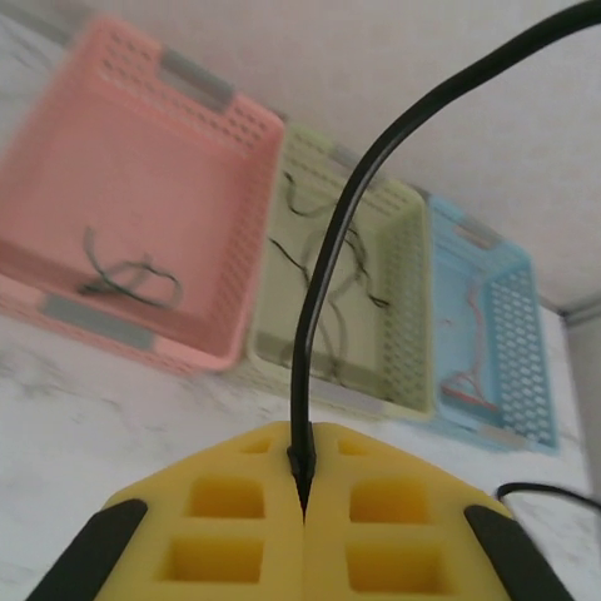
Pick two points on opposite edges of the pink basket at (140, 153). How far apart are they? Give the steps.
Physical size ≈ 21.3 cm
Edge pixels: (9, 148), (261, 238)
Apparent size = sqrt((261 - 9)^2 + (238 - 148)^2) = 268 px
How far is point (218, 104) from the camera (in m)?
0.51
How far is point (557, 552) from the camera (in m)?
0.63
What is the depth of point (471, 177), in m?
0.65
